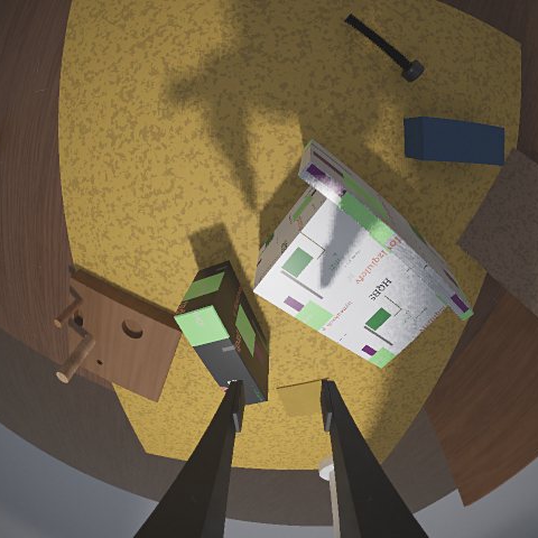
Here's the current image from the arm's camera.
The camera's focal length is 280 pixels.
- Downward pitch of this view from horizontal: 65°
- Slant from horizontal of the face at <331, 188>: 12°
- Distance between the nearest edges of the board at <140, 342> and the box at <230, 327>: 0.04 meters
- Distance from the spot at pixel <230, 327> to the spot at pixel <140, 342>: 0.13 meters
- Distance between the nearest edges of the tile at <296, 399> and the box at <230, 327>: 0.06 meters
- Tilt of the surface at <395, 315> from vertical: 90°
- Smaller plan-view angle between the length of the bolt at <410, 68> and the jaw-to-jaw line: 38°
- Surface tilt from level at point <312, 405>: 0°
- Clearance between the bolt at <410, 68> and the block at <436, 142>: 0.03 meters
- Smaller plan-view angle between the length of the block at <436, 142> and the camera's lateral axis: 6°
